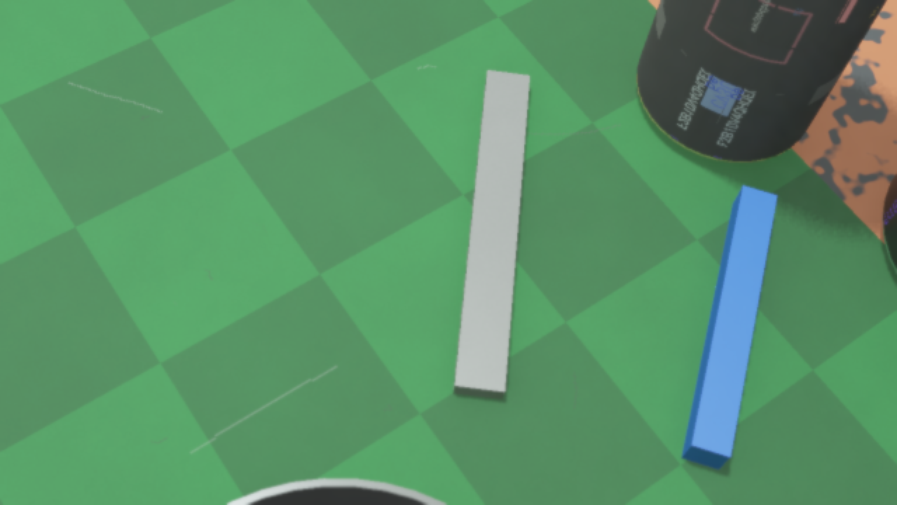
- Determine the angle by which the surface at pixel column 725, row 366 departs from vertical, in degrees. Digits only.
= 90
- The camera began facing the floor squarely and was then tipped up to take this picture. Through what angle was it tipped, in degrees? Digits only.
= 30
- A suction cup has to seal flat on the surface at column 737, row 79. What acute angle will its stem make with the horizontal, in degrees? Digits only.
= 0
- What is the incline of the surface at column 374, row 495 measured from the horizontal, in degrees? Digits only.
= 89
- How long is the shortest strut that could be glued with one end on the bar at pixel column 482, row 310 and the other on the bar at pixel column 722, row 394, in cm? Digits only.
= 4.6
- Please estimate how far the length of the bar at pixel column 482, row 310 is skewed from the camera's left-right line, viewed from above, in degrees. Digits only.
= 84
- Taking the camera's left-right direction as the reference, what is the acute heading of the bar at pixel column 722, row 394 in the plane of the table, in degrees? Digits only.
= 73
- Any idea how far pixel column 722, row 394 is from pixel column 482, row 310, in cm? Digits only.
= 6.3
